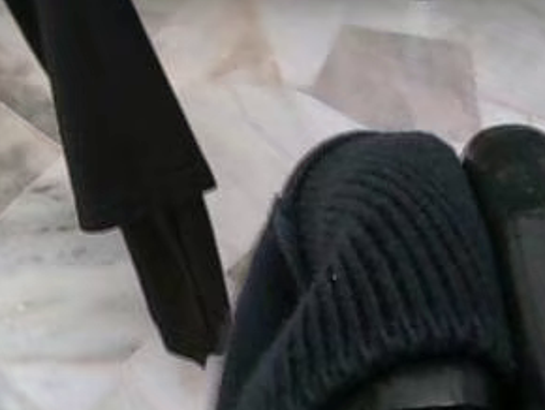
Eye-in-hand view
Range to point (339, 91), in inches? It's about 47.5 inches away.
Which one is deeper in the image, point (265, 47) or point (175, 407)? Point (265, 47) lies farther out.
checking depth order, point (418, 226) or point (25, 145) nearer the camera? Should be point (418, 226).
